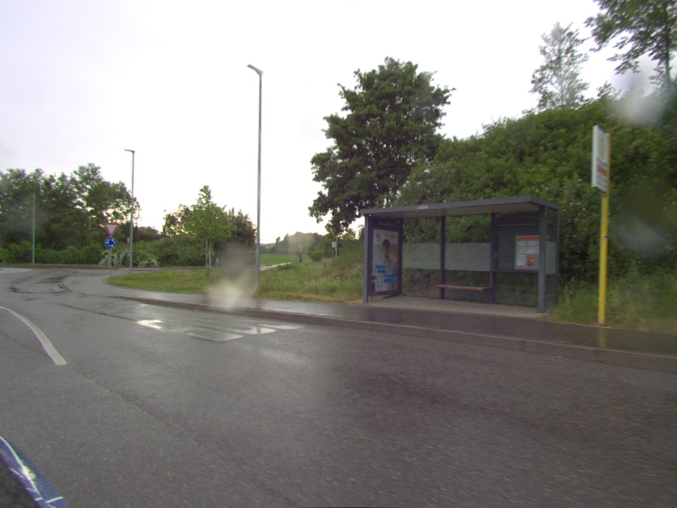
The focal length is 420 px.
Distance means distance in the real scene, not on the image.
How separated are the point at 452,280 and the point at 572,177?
4.03 meters

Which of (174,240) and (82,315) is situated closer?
(82,315)

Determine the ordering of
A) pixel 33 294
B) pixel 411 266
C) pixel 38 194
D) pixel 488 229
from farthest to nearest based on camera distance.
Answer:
pixel 38 194 → pixel 33 294 → pixel 411 266 → pixel 488 229

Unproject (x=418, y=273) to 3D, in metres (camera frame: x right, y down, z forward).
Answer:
(2.50, 0.60, 13.02)

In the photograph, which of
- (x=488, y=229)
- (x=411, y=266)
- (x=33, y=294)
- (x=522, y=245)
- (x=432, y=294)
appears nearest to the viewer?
(x=522, y=245)

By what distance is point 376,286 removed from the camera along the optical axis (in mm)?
11685

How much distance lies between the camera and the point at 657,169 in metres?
9.87

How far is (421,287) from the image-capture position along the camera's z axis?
42.7 ft

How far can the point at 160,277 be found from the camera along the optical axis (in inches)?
1024

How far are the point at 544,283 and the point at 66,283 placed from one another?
23.9 m

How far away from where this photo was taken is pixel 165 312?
473 inches

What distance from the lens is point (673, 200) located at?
9.14 metres

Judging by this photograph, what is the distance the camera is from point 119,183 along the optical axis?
65283 millimetres

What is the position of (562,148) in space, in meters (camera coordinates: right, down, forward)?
(6.21, -2.84, 11.45)

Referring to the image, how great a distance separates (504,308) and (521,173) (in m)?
4.45

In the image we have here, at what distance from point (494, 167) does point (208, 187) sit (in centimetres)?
1627

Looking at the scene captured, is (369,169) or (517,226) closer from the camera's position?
(517,226)

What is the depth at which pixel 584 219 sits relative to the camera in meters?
9.46

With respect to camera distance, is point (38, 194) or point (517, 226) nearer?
point (517, 226)

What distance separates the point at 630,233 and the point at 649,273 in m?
1.19

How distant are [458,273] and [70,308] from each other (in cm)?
1167

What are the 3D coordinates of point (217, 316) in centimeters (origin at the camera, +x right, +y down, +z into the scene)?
(-309, 157, 1101)

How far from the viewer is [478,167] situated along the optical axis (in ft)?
44.4
